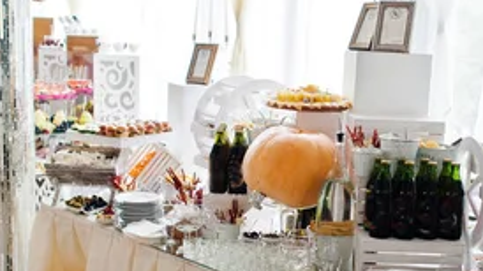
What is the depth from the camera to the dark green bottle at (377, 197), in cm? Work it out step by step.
Edge pixels: (377, 156), (377, 238)
Actual size across the line of sight ≈ 22.0 cm
Size in the image = 238 − 156 = 82 px
Focal length ≈ 700 px
Depth = focal length × actual size / size in the image = 700 × 22.0 / 82 = 187.8 cm
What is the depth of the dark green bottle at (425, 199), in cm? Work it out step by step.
Edge pixels: (426, 158), (425, 239)
Actual size across the line of sight ≈ 21.6 cm
Size in the image = √((426 − 425)² + (239 − 158)²) = 81 px
Depth = focal length × actual size / size in the image = 700 × 21.6 / 81 = 186.7 cm
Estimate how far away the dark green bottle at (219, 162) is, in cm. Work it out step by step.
Edge pixels: (221, 124), (218, 193)
Actual size across the line of sight ≈ 24.0 cm
Size in the image = √((221 − 218)² + (193 − 124)²) = 69 px
Depth = focal length × actual size / size in the image = 700 × 24.0 / 69 = 243.5 cm
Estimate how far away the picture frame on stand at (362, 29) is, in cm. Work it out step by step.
Edge pixels: (371, 1), (359, 51)
Actual size across the line of sight ≈ 20.6 cm
Size in the image = √((371 − 359)² + (51 − 1)²) = 51 px
Depth = focal length × actual size / size in the image = 700 × 20.6 / 51 = 282.7 cm
